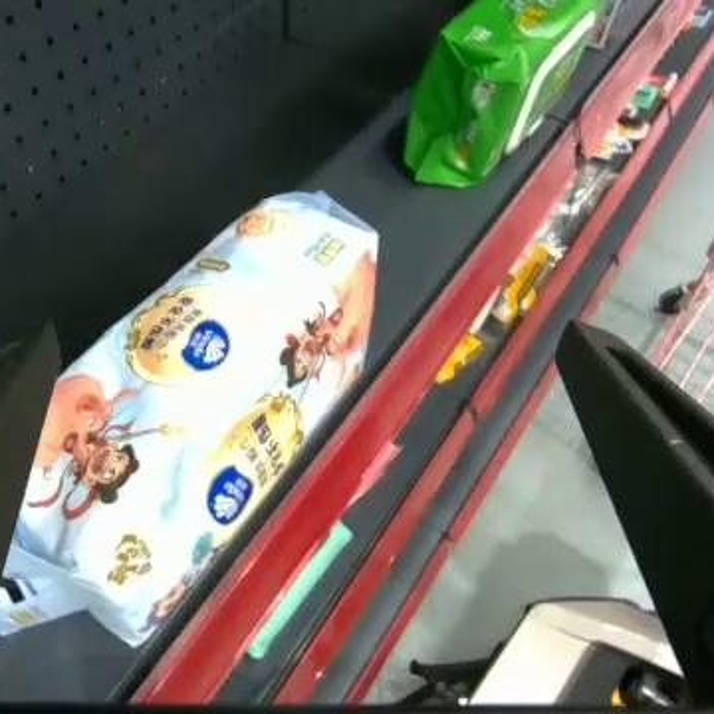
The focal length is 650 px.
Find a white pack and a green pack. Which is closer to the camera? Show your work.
White pack: at (205, 397), depth ≈ 26.8 cm
Green pack: at (490, 90), depth ≈ 43.4 cm
Compare the depths: 26.8 < 43.4
Answer: white pack
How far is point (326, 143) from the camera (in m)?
0.55
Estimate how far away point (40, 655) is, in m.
0.31
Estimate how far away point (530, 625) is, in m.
0.99
